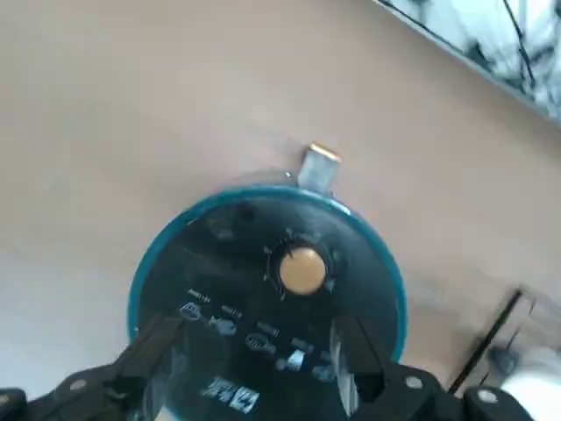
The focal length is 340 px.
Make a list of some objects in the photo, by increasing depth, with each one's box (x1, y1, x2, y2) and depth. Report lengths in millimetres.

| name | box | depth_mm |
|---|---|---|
| teal round kitchen appliance | [128, 145, 407, 421] | 246 |
| black metal wire rack | [449, 289, 561, 394] | 529 |

